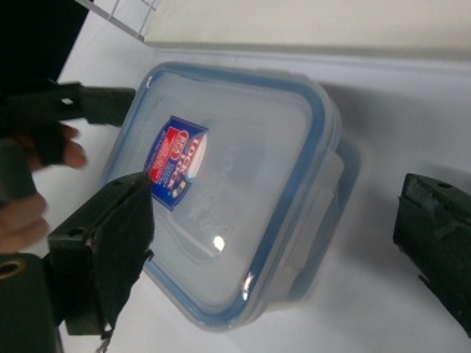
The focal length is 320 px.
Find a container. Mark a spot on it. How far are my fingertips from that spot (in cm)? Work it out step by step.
Where the fingertips would meet: pixel (267, 194), depth ≈ 11.2 cm
Container: pixel (230, 131), depth ≈ 12.1 cm
Ahead = object depth - fingertip depth = 12.1 - 11.2 = 0.9 cm
Right of the fingertips ≈ -1.3 cm
Down from the fingertips ≈ -2.3 cm
Straight-line distance = √(ahead² + right² + down²) = √(0.9² + (-1.3)² + (-2.3)²) = 2.8 cm
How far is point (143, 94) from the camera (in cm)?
17.2
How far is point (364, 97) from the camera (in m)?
0.143
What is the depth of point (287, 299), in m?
0.142
